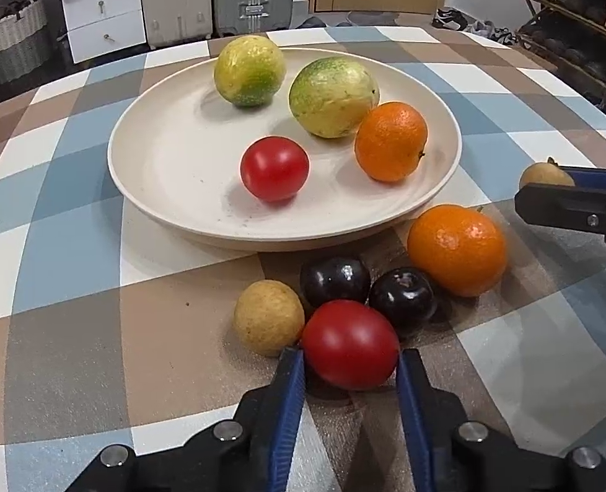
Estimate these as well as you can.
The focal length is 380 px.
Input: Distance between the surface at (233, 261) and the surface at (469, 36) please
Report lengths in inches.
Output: 19.9 inches
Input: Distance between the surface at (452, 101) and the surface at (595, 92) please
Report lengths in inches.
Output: 61.2 inches
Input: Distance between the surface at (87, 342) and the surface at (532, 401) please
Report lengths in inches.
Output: 8.1 inches
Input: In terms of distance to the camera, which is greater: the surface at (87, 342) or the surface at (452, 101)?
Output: the surface at (452, 101)
